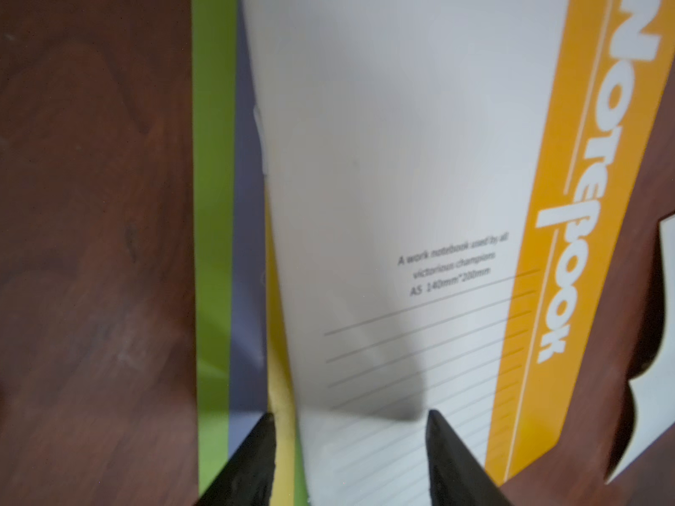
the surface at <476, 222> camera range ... 102 millimeters
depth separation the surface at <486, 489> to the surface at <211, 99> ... 22 millimeters
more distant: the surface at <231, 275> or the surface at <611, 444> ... the surface at <611, 444>
